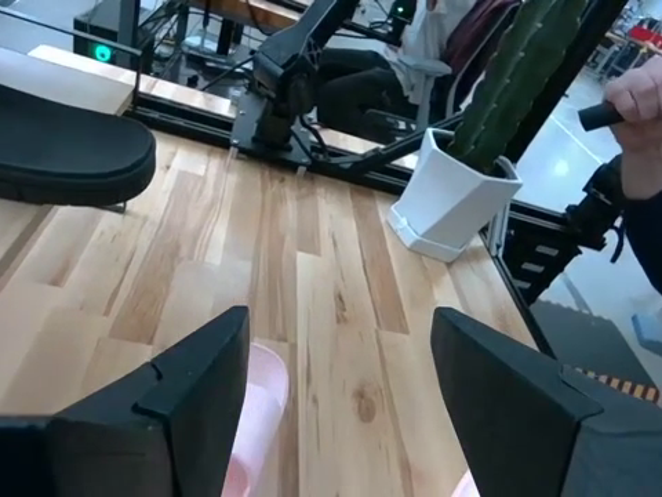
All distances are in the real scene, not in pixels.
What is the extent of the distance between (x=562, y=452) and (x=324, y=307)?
1.440ft

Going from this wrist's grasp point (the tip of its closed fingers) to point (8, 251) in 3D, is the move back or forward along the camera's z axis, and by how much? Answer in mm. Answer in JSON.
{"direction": "forward", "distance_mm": 118}

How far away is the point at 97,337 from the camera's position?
0.370 meters

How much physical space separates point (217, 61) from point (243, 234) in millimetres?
2421

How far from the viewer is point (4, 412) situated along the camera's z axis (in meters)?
0.301

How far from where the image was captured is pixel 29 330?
1.155 feet

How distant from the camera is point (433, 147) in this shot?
59.0cm

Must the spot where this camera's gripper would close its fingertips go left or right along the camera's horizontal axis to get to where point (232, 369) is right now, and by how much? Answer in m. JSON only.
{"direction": "left", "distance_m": 0.024}

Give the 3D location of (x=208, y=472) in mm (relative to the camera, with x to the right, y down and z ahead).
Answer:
(-21, 38, 75)

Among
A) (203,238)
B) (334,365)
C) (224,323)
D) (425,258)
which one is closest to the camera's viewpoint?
(224,323)

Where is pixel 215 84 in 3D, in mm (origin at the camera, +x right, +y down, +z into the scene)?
(-676, -956, 2585)

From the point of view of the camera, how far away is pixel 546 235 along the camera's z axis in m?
0.838

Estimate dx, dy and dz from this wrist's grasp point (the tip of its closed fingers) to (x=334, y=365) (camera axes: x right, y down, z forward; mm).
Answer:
(-2, 94, 330)

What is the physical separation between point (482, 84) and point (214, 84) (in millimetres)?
2314

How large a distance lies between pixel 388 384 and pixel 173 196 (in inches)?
13.44

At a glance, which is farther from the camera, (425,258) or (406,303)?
(425,258)

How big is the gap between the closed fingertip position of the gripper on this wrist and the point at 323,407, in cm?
31.4

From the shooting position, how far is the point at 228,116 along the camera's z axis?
0.734 metres

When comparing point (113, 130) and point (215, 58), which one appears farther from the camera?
point (215, 58)

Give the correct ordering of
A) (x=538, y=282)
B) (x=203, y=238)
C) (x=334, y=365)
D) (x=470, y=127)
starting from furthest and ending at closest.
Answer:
(x=538, y=282) → (x=470, y=127) → (x=203, y=238) → (x=334, y=365)

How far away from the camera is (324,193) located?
2.261 ft

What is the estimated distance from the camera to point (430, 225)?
624 mm

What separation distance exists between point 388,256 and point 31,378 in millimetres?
433

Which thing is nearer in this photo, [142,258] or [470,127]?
[142,258]

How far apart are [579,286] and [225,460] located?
2.961 m

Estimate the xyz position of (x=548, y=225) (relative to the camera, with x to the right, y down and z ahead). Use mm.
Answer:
(395, -41, 833)

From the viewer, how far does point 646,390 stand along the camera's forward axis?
6.749 ft
